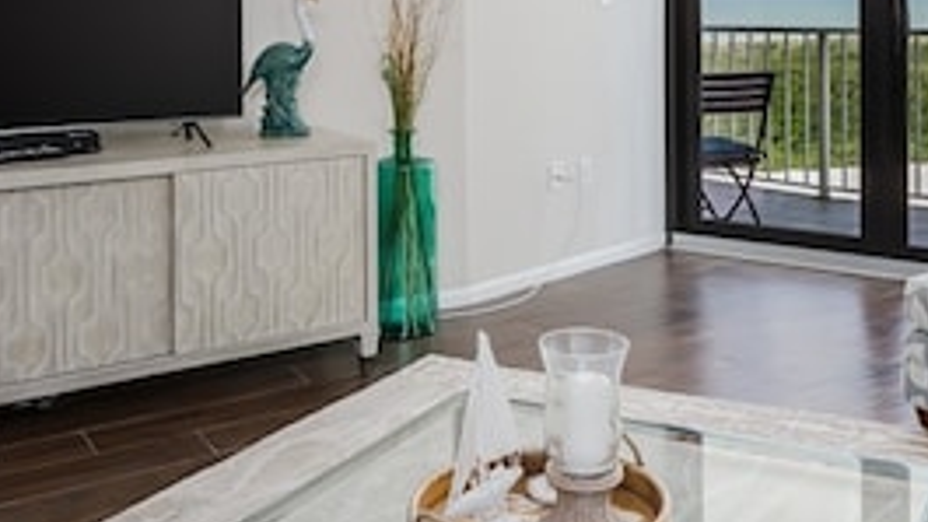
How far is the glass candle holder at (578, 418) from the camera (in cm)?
161.6
